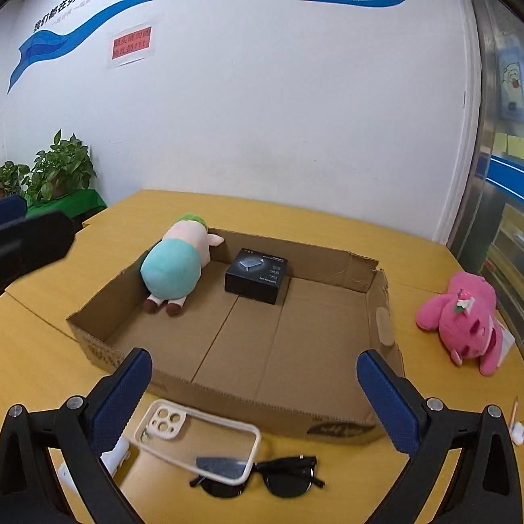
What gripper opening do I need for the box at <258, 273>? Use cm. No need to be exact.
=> Probably around 10 cm.
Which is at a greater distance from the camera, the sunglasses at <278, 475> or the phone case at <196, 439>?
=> The phone case.
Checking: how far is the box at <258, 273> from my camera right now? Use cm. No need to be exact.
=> Around 44 cm.
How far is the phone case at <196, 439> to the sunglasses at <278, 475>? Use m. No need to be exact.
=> Around 0.11 m.
